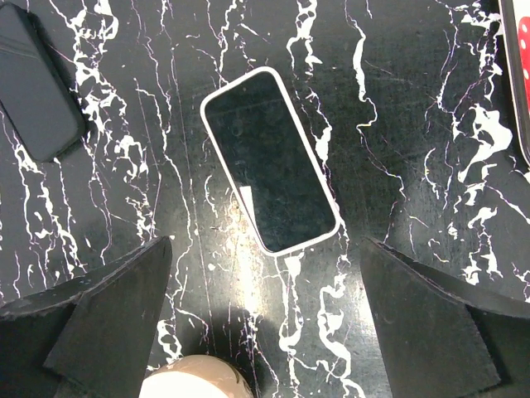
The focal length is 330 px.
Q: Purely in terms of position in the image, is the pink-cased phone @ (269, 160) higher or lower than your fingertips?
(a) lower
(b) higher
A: b
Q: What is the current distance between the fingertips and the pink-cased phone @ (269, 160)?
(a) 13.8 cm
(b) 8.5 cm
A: a
